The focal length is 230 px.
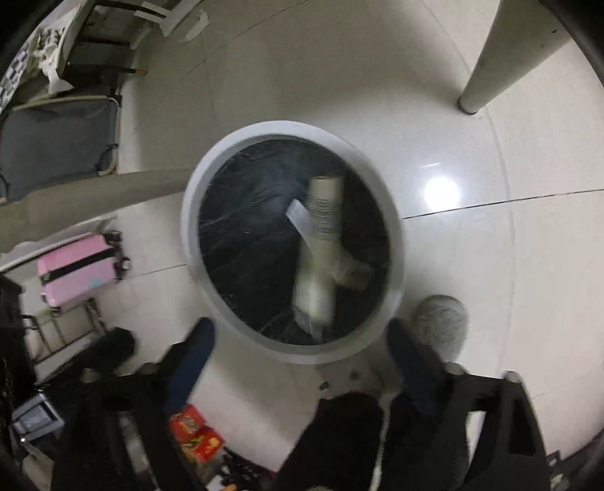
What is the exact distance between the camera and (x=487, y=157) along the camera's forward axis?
12.5cm
